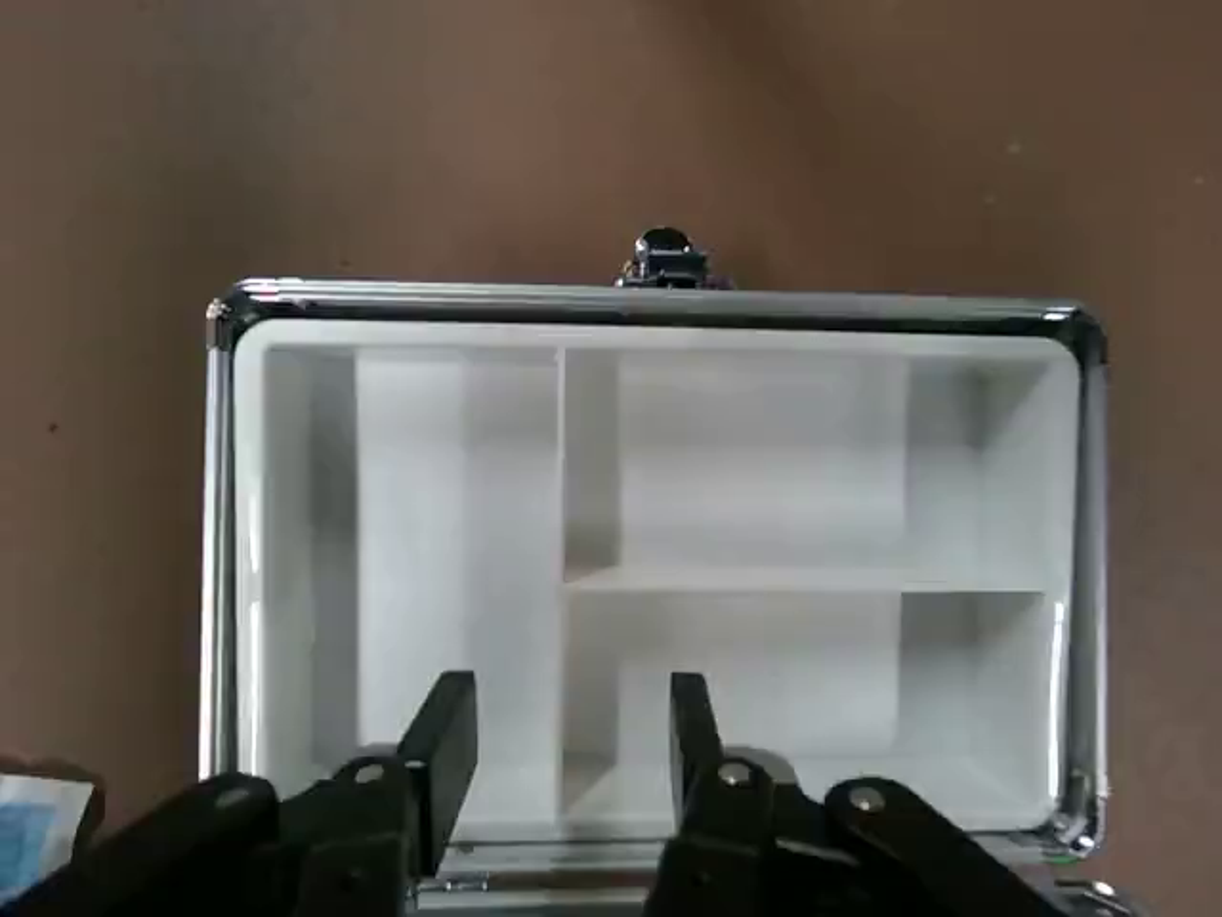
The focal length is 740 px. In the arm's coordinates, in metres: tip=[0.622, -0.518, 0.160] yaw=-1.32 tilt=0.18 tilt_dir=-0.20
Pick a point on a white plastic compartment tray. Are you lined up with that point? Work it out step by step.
White plastic compartment tray: at (821, 520)
Going straight down, the gripper lands at: (572, 637)
Offset right in the picture: about 0.079 m
Offset up in the picture: about 0.038 m
Picture right, in the arm's axes = (cos(yaw), sin(yaw)) = (cos(-1.32), sin(-1.32)) = (0.248, -0.969)
Picture up, in the arm's axes = (-sin(yaw), cos(yaw)) = (0.969, 0.248)
Move = offset right * picture right + offset up * picture up = 0.079 * (0.248, -0.969) + 0.038 * (0.969, 0.248) = (0.056, -0.067) m
New position = tip + move = (0.622, -0.518) + (0.056, -0.067) = (0.678, -0.585) m
Distance to move = sqrt(0.056^2 + (-0.067)^2) = 0.087 m
Lined up (within 0.02 m)? 0.087 >= 0.02, so no
